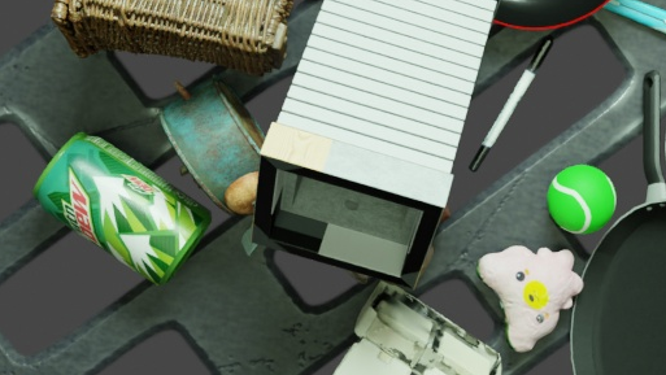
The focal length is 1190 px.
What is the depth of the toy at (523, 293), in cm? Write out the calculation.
Edge pixels: (487, 253), (530, 350)
Physical size across the line of sight ≈ 10.2 cm
Apparent size = √((530 − 487)² + (350 − 253)²) = 106 px
Distance = focal length × physical size ÷ apparent size = 1190 × 10.2 ÷ 106 = 114.5 cm
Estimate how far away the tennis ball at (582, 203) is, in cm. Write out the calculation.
Edge pixels: (581, 163), (581, 235)
Physical size across the line of sight ≈ 6.8 cm
Apparent size = 235 − 163 = 72 px
Distance = focal length × physical size ÷ apparent size = 1190 × 6.8 ÷ 72 = 112.4 cm
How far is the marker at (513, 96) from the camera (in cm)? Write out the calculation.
Edge pixels: (552, 34), (472, 171)
Physical size across the line of sight ≈ 15.3 cm
Apparent size = √((552 − 472)² + (171 − 34)²) = 159 px
Distance = focal length × physical size ÷ apparent size = 1190 × 15.3 ÷ 159 = 114.5 cm
